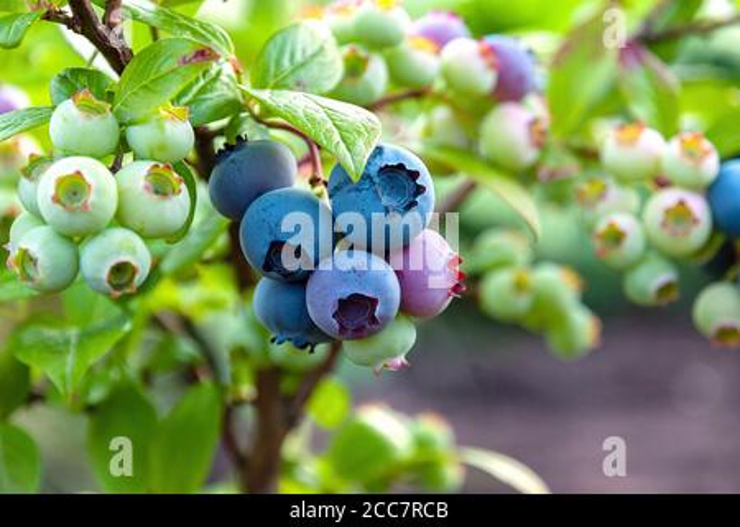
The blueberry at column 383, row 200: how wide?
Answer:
0.016 meters
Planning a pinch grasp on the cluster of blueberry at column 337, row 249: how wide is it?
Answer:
0.035 meters
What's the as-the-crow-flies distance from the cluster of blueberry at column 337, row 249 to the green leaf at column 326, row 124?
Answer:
0.019 meters
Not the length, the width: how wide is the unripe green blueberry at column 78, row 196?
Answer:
0.012 meters
